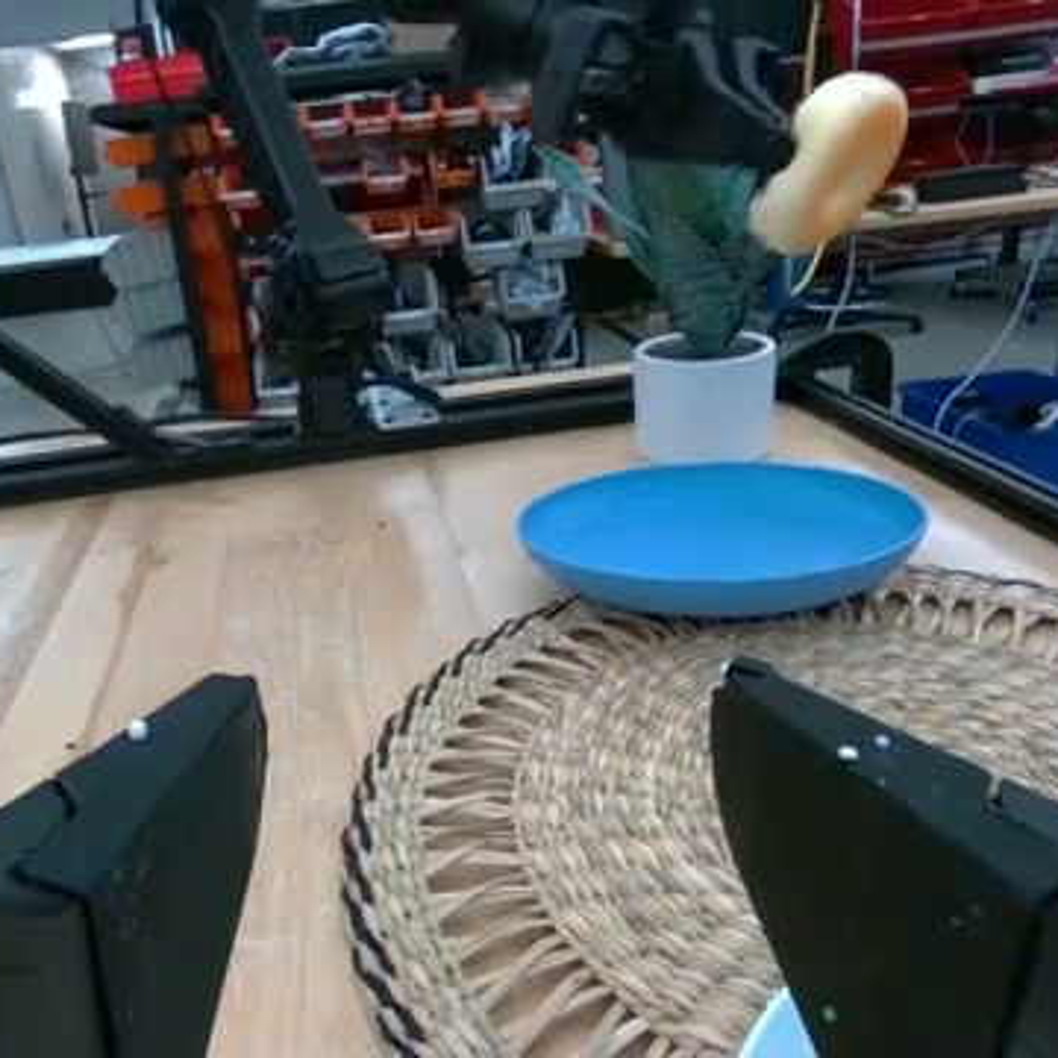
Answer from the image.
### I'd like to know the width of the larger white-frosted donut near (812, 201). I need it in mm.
About 44 mm

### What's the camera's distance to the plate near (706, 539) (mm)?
About 512 mm

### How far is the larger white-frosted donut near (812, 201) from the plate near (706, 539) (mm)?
About 175 mm

